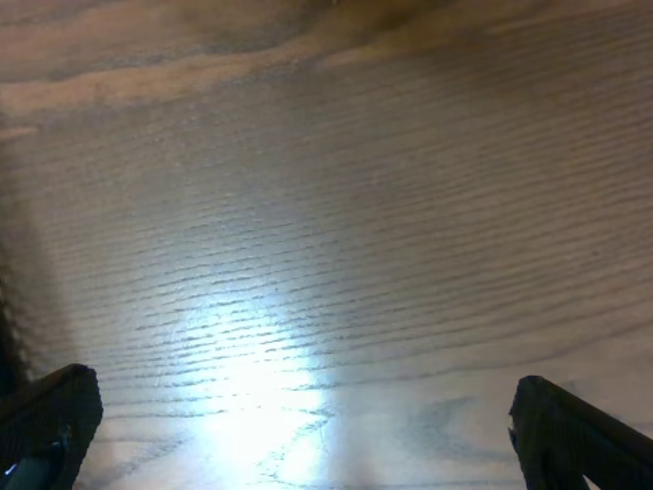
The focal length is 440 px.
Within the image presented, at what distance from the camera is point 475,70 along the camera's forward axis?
0.20 m

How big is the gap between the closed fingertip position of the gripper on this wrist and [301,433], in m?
0.17

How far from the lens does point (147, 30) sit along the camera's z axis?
196mm

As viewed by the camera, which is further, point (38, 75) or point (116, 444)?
point (116, 444)

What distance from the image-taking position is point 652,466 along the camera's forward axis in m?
0.06

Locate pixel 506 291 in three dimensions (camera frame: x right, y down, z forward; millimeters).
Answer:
(91, 24, 228)

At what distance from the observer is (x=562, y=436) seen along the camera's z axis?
0.08 m

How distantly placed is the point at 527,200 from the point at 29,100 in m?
0.24

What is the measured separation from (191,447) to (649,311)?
25.6 centimetres

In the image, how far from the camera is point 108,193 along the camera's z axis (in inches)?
8.41

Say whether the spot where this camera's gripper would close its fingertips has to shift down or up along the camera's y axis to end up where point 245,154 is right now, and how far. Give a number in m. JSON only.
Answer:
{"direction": "up", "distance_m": 0.078}

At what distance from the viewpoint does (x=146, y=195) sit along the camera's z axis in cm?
21.4

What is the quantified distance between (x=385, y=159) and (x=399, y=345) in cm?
9.6

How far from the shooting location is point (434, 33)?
0.20 m

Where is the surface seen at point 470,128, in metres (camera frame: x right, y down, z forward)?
(0.067, -0.054, 0.209)

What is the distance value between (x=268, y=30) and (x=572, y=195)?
162 mm

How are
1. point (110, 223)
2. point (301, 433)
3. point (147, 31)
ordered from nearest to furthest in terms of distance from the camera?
point (147, 31), point (110, 223), point (301, 433)

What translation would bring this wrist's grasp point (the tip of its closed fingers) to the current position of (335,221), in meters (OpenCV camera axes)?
(0.010, -0.046, 0.124)

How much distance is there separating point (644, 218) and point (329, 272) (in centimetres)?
15.4

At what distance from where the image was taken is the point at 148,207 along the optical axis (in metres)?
0.22

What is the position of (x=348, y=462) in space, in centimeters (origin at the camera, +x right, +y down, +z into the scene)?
(1.3, 12.4, 25.2)

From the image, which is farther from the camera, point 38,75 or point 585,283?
point 585,283

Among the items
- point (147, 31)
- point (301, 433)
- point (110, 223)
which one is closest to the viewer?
point (147, 31)

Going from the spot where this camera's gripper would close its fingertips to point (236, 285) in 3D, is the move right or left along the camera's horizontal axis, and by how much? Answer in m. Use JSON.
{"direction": "left", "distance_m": 0.041}

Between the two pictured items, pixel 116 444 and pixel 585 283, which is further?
pixel 116 444

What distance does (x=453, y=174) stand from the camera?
214mm

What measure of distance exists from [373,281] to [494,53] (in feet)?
0.39
